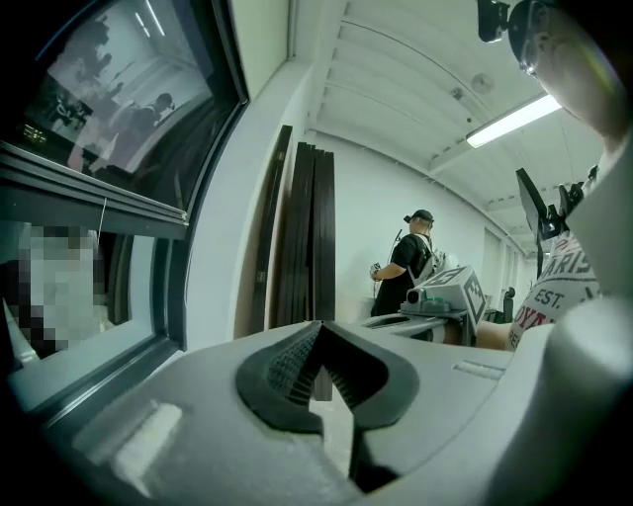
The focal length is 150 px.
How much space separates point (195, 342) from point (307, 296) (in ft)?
2.261

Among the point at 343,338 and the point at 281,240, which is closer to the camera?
the point at 343,338

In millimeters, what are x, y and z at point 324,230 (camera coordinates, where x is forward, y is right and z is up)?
(879, 42, 122)

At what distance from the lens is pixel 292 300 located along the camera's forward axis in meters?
0.836

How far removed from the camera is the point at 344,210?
6.230 feet

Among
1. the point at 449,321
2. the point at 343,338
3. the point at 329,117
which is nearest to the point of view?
the point at 343,338

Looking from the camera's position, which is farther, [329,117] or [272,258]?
[329,117]

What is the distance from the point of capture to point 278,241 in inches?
32.22

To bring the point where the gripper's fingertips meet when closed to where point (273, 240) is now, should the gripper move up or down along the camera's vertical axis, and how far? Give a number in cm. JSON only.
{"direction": "up", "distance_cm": 10.8}

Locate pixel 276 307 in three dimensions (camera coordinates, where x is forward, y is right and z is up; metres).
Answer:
(0.849, -0.249, -0.342)

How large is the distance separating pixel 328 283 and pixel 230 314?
559 mm

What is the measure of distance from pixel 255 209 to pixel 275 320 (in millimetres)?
659

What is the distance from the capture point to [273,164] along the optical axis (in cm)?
72.4

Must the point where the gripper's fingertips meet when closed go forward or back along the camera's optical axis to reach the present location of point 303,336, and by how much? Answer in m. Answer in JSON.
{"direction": "back", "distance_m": 0.026}

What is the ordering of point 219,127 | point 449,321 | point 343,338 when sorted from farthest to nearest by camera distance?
point 219,127, point 449,321, point 343,338

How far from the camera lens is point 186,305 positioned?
593 mm

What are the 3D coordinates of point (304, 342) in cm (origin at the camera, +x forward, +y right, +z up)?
(8.3, -0.8, -5.6)

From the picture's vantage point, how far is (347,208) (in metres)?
1.906

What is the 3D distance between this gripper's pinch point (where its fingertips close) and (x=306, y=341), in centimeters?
3.0

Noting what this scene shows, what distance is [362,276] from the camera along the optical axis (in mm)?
1900

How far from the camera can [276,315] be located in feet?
2.756

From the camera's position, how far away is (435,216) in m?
2.151

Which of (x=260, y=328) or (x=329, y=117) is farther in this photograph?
(x=329, y=117)

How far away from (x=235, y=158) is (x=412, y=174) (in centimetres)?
262.4

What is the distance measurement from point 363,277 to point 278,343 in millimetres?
1954

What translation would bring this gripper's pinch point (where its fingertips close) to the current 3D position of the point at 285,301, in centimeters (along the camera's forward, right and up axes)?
(71.9, -19.6, -24.1)

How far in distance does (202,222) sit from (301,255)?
1.804 ft
